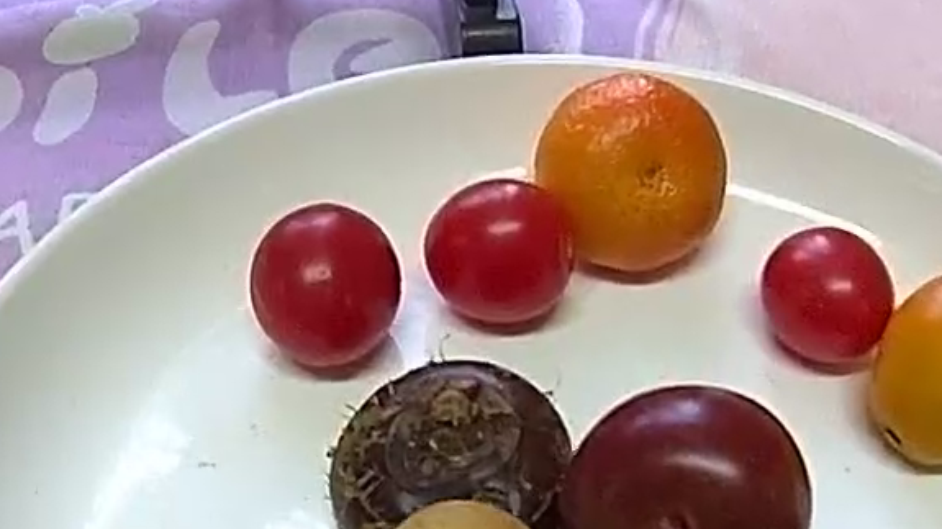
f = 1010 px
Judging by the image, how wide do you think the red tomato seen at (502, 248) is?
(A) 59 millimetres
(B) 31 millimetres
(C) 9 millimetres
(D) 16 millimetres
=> (B) 31 millimetres
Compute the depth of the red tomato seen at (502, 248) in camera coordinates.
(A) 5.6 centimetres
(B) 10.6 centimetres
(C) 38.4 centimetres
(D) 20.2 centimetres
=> (D) 20.2 centimetres
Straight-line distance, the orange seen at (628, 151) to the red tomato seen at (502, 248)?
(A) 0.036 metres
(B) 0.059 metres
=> (A) 0.036 metres
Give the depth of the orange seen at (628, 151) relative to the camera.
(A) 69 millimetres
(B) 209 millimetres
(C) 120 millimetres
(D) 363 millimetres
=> (B) 209 millimetres
